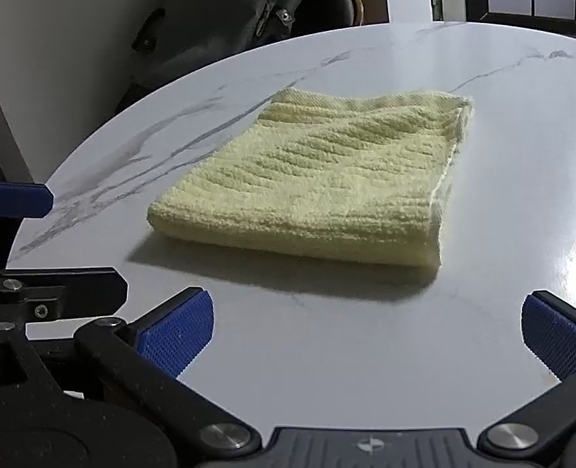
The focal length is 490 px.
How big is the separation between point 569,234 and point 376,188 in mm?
109

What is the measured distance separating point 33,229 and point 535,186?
1.172ft

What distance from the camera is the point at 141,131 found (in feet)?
1.444

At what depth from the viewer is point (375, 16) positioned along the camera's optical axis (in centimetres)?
92.1

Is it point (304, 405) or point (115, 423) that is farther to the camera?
point (304, 405)

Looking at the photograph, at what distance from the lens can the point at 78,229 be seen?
0.330 meters

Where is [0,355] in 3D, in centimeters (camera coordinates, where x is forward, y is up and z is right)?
(7.7, -2.3, -5.4)

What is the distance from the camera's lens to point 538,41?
0.436 meters

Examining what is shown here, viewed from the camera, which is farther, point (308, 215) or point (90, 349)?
point (308, 215)

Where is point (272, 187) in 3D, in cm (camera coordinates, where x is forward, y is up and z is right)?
(29.4, 2.8, -0.9)

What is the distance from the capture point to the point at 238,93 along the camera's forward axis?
1.517 feet

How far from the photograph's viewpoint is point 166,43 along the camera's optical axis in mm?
877

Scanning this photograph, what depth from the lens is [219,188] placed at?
29.8 cm

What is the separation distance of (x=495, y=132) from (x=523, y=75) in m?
0.113

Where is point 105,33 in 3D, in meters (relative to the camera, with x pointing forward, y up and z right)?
(0.921, 0.406, -0.402)

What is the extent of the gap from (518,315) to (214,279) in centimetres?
15.6

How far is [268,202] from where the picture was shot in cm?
27.3

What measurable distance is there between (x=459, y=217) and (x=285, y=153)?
0.118 meters

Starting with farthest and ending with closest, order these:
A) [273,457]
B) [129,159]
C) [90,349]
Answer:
[129,159] > [90,349] > [273,457]

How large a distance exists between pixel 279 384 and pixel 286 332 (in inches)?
1.15

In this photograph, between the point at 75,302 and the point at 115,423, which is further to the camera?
the point at 75,302

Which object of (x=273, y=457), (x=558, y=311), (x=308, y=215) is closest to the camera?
(x=273, y=457)

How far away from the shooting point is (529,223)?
24.2 centimetres
